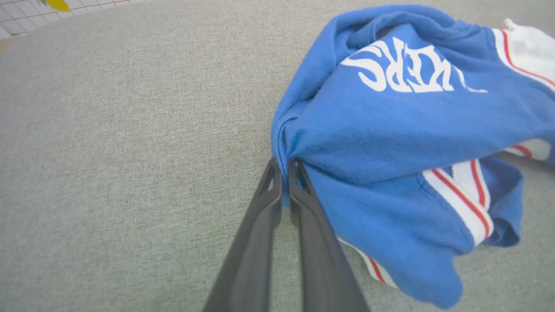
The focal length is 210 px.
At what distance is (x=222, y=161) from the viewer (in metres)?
0.163

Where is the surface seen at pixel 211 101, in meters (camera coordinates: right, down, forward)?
(-0.057, -0.041, 0.188)

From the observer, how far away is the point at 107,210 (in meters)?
0.150

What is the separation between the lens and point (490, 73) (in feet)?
0.589

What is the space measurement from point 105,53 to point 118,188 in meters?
0.159

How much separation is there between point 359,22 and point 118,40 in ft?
0.815

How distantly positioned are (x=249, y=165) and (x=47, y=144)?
0.178m

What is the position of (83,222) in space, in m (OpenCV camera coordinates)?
(-0.137, 0.053, 0.147)

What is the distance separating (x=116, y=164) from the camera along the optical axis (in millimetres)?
164

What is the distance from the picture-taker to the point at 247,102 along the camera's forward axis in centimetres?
18.7

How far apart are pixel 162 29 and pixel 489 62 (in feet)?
1.077

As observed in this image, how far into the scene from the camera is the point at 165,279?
13.3 cm

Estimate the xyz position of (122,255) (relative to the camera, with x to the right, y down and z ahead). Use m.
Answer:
(-0.102, 0.072, 0.138)

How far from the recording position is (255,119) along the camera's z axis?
179 mm

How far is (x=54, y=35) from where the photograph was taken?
0.248m

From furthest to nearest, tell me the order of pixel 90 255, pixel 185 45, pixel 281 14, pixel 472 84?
pixel 281 14
pixel 185 45
pixel 472 84
pixel 90 255

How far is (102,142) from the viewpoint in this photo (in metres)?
0.173

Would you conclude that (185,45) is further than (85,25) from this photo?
No

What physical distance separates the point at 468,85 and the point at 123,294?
293 millimetres

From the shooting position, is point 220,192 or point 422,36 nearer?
point 220,192

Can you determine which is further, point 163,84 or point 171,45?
point 171,45

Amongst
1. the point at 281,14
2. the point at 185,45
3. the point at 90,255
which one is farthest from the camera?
the point at 281,14

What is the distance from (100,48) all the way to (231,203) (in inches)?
9.08
